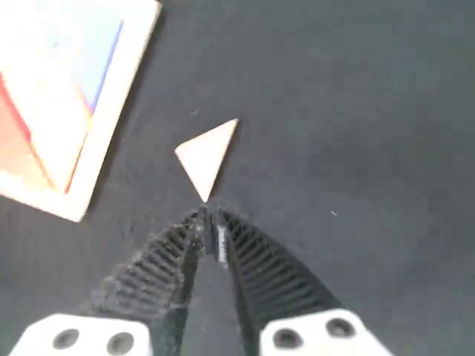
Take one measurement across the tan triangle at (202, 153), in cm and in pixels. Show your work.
Actual size ≈ 2.5 cm
Edge pixels: (180, 145), (221, 160)
Apparent size = √((221 − 180)² + (160 − 145)²) = 44 px
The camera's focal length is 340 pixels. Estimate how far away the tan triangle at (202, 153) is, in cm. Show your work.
Depth = focal length × actual size ÷ apparent size = 340 × 2.5 ÷ 44 = 19.3 cm
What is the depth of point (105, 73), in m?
0.173
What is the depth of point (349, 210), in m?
0.209
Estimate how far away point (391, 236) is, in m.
0.217
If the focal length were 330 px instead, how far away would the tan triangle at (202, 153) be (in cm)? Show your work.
Depth = focal length × actual size ÷ apparent size = 330 × 2.5 ÷ 44 = 18.8 cm
